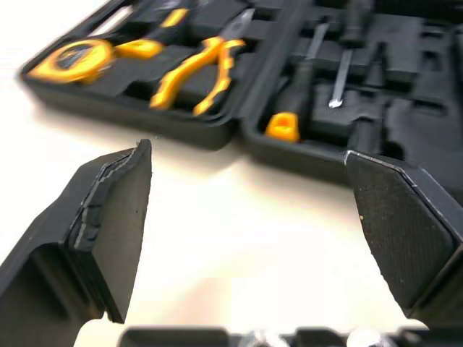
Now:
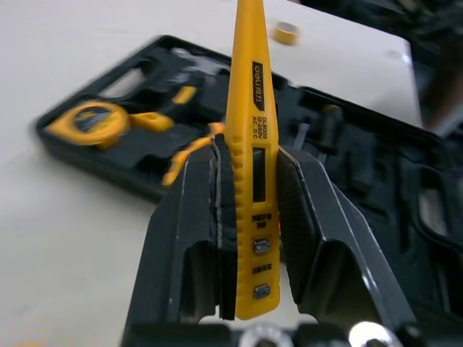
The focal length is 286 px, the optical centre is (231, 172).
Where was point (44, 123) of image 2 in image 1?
[27, 70]
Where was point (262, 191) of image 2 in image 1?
moved
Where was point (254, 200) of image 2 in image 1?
moved
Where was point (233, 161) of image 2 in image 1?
moved
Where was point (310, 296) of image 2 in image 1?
on the gripper
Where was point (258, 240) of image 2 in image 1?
moved
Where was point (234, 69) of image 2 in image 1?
out of view
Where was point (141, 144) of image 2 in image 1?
[125, 71]
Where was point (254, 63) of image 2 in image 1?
moved
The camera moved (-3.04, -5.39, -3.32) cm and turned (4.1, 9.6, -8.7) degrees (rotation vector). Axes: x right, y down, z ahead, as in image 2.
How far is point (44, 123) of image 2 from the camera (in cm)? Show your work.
Match in image 1: (27, 70)
Lens distortion: small
Without the rotation = (27, 70) rotated by (-4.1, -9.6, 8.7) degrees = (-28, 43)
Disparity in y = 43 - 123 = -80 px
Pixels from centre = 43 - 172 = -129 px
Depth = (focal length · move down - pixels from centre · move ahead) / disparity = (286 · (-5.39) - (-129) · (-3.32)) / (-80) = (-1541.54 - 428.28) / (-80) = -1969.82 / (-80) = 24.6 cm
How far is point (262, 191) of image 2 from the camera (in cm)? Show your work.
Match in image 1: it moved, so can't triangulate
Depth ≈ 8.7 cm
